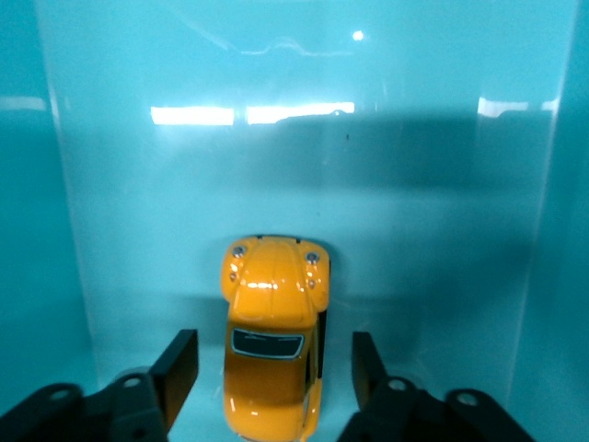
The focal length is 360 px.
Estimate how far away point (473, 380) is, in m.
0.18
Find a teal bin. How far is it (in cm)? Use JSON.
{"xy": [451, 191], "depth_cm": 15.8}
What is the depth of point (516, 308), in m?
0.17
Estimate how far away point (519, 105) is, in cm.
14.6
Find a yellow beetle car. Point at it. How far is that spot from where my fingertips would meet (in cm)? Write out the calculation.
Where the fingertips would meet: pixel (274, 359), depth ≈ 16.4 cm
Yellow beetle car: pixel (274, 276), depth ≈ 15.4 cm
Forward = object depth - fingertip depth = 15.4 - 16.4 = -1.0 cm
Right of the fingertips ≈ 0.1 cm
Down from the fingertips ≈ -4.0 cm
Total distance = √(forward² + right² + down²) = √((-1.0)² + 0.1² + (-4.0)²) = 4.1 cm
